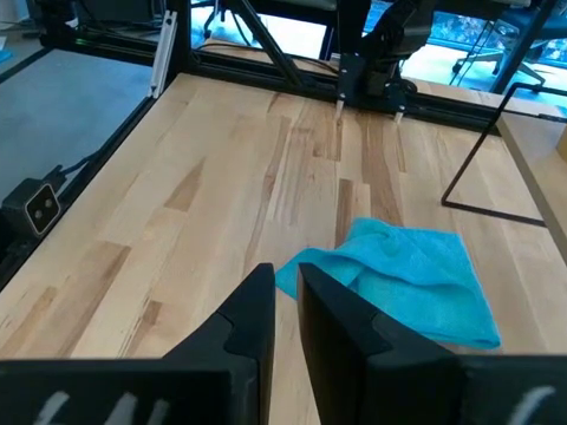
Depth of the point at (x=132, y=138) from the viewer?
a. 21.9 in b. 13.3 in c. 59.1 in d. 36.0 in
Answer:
a
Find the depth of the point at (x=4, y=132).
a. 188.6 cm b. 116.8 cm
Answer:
a
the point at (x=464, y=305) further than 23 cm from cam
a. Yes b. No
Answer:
a
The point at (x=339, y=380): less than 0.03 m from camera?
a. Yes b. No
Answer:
b
